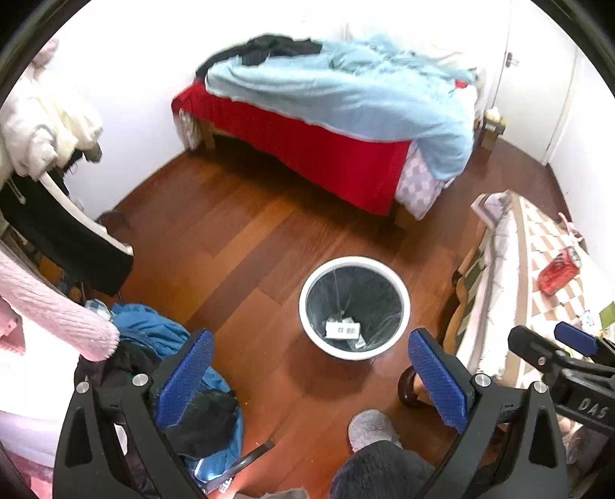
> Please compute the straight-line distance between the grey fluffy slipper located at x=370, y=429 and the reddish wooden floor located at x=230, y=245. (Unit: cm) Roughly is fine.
86
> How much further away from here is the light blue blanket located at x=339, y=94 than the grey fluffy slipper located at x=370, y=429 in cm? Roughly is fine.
16
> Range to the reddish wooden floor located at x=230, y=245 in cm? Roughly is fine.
98
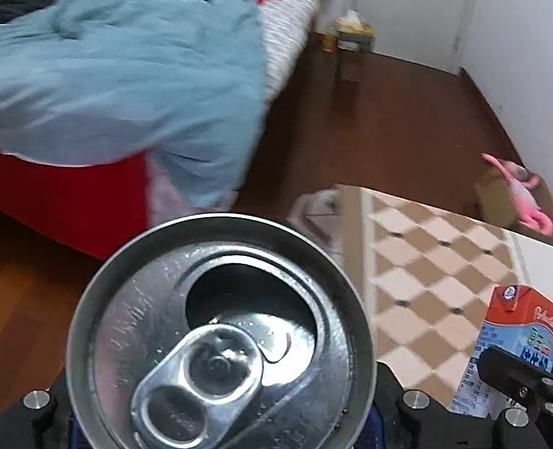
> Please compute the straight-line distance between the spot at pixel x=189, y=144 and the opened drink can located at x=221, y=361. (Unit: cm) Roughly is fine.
57
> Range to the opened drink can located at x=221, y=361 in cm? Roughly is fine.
6
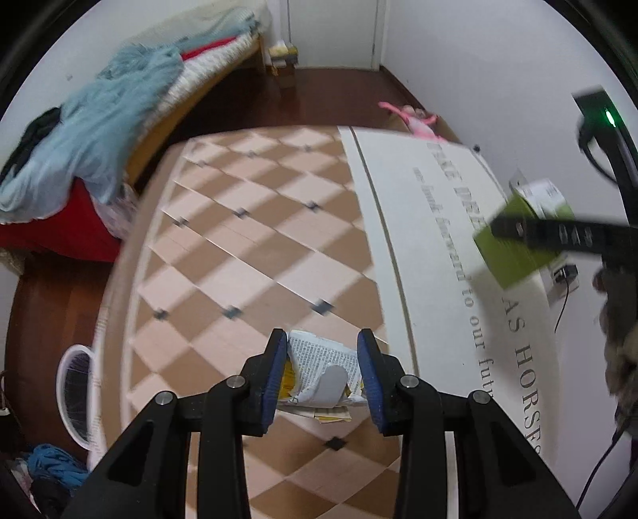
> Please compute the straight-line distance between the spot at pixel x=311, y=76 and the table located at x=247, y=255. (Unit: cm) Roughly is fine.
217
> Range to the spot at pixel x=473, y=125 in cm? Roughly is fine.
79
